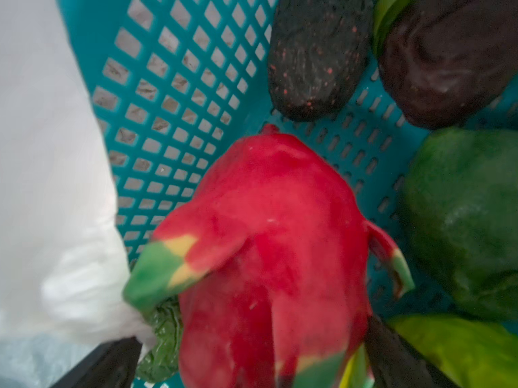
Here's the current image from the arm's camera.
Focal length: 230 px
Input: Which object is closer to the gripper's fingertips in 3D space, the green fruit at <488, 223> or the red fruit at <268, 227>?
Output: The red fruit.
Input: Which side of the image would the green fruit at <488, 223> move toward on its way to the dark fruit at <317, 59>, the left or the right?
Output: Left.
Input: Vertically in the frame, which direction is the dark fruit at <317, 59> from the green fruit at <488, 223>: down or up?
Output: Up.
